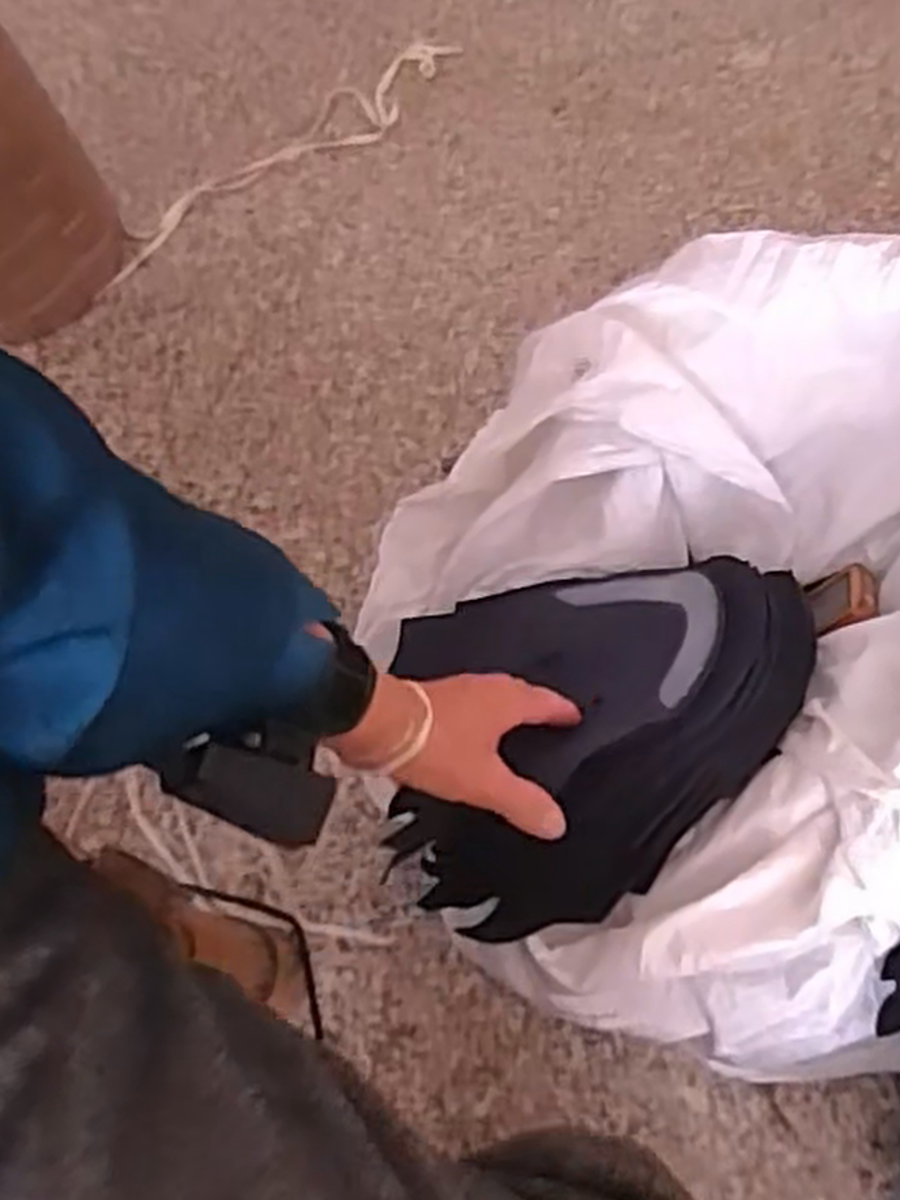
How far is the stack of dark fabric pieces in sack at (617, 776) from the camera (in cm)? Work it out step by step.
Opposite edges: (391, 666), (815, 666)
Real size ≈ 25.9 cm
Apparent size = 815 - 391 = 424 px
Focal length ≈ 1050 px
Depth = focal length · real size / apparent size = 1050 · 25.9 / 424 = 64.1 cm
